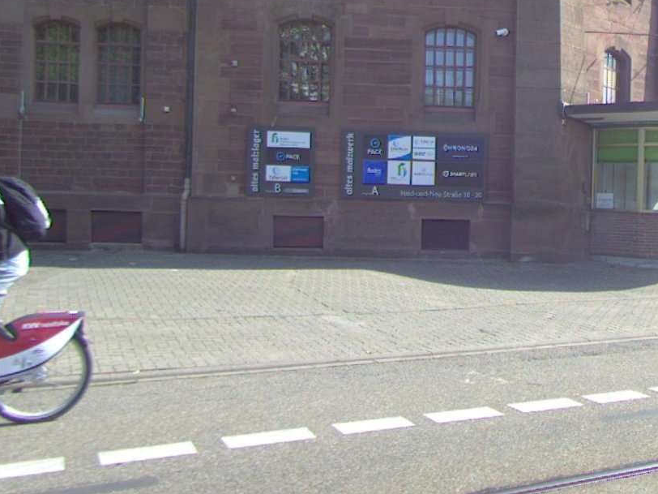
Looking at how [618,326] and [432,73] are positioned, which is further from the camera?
[432,73]

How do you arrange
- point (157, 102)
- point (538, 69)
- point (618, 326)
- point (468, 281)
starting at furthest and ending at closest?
point (157, 102) → point (538, 69) → point (468, 281) → point (618, 326)

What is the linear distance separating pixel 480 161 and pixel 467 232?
1.46 m

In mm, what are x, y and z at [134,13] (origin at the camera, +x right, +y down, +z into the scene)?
(-3838, -4572, 17118)

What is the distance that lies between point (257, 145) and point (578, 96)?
22.1ft

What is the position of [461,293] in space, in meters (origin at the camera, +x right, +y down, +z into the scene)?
(1.97, 0.67, 11.82)

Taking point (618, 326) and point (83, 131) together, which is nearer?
point (618, 326)

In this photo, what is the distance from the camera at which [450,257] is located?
1576 centimetres

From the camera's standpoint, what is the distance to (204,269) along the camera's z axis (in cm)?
1377

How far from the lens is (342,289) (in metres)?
11.9

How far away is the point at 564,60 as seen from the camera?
52.4 feet

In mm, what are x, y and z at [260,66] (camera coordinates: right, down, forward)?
(-1342, -3527, 16603)

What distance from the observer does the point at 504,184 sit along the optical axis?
53.5ft

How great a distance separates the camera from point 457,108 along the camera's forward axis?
53.8 ft

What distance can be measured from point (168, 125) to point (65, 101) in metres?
2.16

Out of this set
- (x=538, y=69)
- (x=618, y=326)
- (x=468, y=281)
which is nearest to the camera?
(x=618, y=326)

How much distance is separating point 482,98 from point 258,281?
659 centimetres

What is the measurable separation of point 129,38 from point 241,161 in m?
3.41

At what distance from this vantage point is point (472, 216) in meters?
16.3

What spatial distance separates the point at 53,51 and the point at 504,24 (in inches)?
367

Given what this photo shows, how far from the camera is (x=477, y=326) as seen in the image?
9.35m

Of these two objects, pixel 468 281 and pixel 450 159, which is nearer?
pixel 468 281

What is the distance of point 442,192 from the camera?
1638 centimetres
